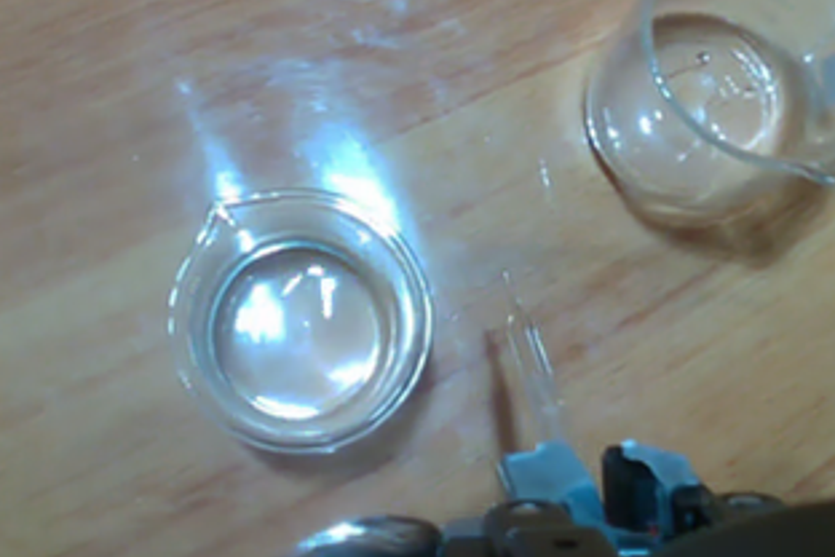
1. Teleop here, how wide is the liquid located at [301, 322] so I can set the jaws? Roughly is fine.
55 millimetres
